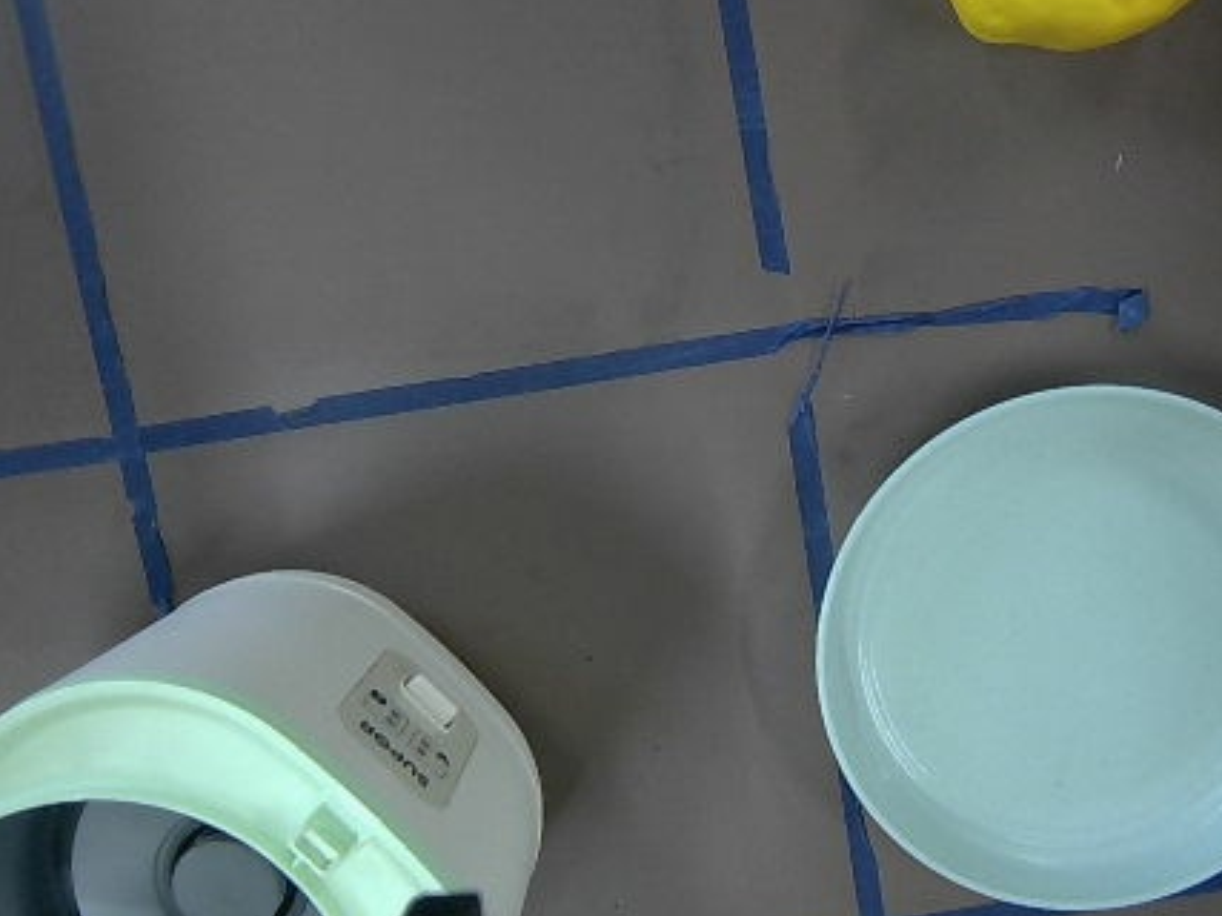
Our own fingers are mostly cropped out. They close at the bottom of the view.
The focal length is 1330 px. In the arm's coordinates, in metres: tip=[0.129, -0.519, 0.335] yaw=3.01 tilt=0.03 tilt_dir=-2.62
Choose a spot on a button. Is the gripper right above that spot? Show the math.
Button: pixel (422, 691)
Going straight down, the gripper lands at: (794, 504)
Error right in the picture ≈ -0.126 m
Error up in the picture ≈ -0.050 m
Picture right, in the arm's axes = (cos(yaw), sin(yaw)) = (cos(3.01), sin(3.01)) = (-0.991, 0.131)
Picture up, in the arm's axes = (-sin(yaw), cos(yaw)) = (-0.131, -0.991)
Move = error right · picture right + error up · picture up = -0.126 · (-0.991, 0.131) + (-0.050) · (-0.131, -0.991) = (0.131, 0.033) m
New position = tip + move = (0.129, -0.519) + (0.131, 0.033) = (0.260, -0.486) m
Length of the move = √(0.131² + 0.033²) = 0.135 m
Lined up (within 0.02 m)? 0.135 ≥ 0.02, so no
